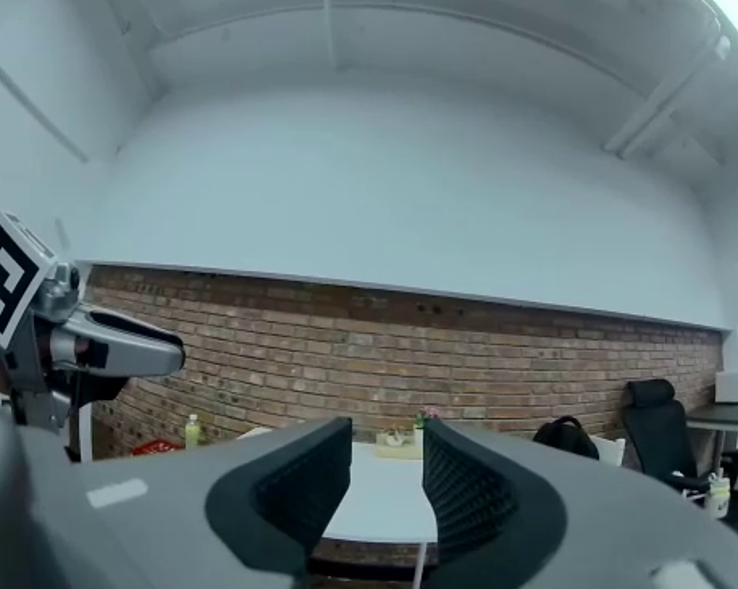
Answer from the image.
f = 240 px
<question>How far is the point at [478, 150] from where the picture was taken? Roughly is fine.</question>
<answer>1174 millimeters</answer>
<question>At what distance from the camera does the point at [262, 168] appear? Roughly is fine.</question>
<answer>1162 millimeters</answer>
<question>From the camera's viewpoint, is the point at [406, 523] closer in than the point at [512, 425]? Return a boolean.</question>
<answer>True</answer>
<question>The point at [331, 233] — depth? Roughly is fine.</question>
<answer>1057 millimeters</answer>
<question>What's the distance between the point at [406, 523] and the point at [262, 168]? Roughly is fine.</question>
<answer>1525 millimeters</answer>
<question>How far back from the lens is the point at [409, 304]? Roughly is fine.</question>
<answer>1117 millimeters</answer>
